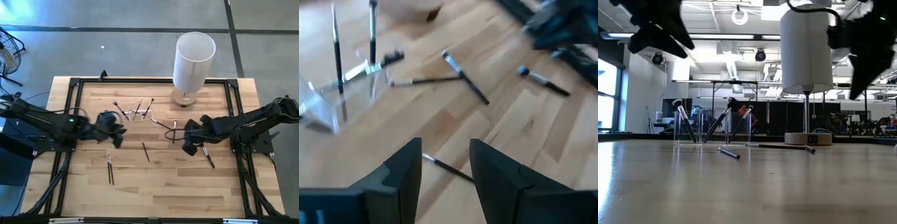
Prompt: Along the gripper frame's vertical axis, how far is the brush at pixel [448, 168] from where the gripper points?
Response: Nudge it 4.9 inches down.

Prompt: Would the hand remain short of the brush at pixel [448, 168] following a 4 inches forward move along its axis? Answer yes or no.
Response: yes

